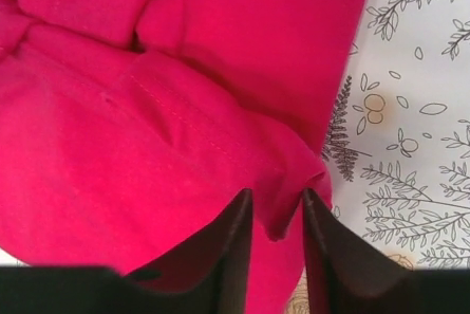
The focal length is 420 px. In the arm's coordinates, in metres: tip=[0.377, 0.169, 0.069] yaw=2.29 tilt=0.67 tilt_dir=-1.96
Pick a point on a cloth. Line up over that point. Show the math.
Cloth: pixel (151, 37)
Where the gripper would land: (294, 178)
Offset right in the image ~ -0.074 m
Offset up in the image ~ 0.055 m
Image right, in the arm's axes = (cos(yaw), sin(yaw)) = (cos(2.29), sin(2.29)) = (-0.659, 0.752)
Image up, in the arm's axes = (-sin(yaw), cos(yaw)) = (-0.752, -0.659)
Move = offset right * image right + offset up * image up = -0.074 * (-0.659, 0.752) + 0.055 * (-0.752, -0.659) = (0.007, -0.092) m
New position = tip + move = (0.377, 0.169) + (0.007, -0.092) = (0.384, 0.077) m
Length of the move = sqrt(0.007**2 + (-0.092)**2) = 0.092 m
Lined up before moving (within 0.02 m)? 0.092 >= 0.02, so no
